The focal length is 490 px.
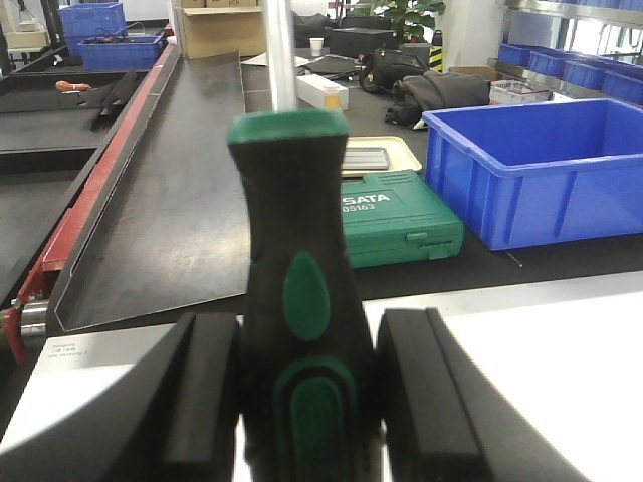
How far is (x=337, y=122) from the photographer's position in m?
0.094

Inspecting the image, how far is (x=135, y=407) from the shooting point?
0.078m

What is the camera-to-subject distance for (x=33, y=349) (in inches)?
31.57

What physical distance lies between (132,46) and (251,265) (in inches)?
118.64

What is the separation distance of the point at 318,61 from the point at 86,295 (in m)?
1.888

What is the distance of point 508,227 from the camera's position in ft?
2.901

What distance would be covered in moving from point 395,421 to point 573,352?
76.6cm

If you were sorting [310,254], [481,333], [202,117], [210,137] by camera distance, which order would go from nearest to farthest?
[310,254] < [481,333] < [210,137] < [202,117]

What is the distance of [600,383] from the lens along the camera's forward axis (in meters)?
0.690

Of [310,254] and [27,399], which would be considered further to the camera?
[27,399]

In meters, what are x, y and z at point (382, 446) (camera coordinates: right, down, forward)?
(0.015, 0.047, 0.104)

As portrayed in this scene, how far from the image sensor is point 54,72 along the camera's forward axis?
2.548 m

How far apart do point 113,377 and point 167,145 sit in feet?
2.666

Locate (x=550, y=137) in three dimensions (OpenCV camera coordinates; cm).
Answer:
(56.2, -19.5, 118.1)

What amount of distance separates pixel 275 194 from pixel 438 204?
0.861 meters

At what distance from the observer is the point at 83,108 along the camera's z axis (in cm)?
209.0

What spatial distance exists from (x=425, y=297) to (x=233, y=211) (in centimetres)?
40.8

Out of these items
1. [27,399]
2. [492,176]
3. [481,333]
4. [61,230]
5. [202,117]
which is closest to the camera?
[27,399]

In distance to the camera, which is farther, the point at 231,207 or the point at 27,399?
the point at 231,207

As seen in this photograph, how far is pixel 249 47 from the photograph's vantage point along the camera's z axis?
2.613 metres

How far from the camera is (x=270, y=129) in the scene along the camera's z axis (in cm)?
9.1

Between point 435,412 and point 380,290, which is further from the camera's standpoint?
point 380,290

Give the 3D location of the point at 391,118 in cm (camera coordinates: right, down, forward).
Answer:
(25.7, -32.5, 160.4)
